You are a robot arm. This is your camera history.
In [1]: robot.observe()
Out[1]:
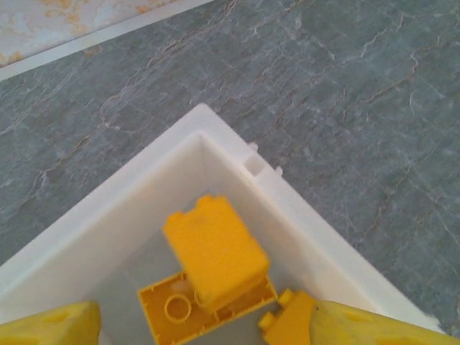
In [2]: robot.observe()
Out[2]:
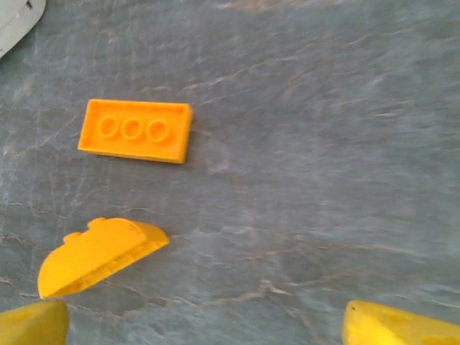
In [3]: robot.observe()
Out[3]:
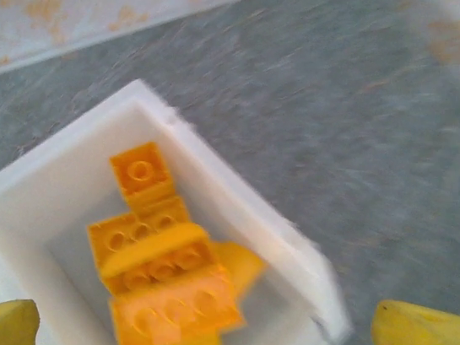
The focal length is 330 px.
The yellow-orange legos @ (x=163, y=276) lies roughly 9.6 cm from the fingertips.
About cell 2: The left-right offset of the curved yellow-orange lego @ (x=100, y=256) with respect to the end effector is 5.1 cm left.
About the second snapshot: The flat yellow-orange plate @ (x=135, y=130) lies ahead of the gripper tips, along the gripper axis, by 11.9 cm.
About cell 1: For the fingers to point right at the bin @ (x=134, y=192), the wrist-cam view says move up.
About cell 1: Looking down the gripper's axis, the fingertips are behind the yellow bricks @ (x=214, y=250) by 4.4 cm.
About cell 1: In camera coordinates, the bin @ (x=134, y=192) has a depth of 12.9 cm.
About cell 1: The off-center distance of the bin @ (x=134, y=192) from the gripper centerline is 2.8 cm left.
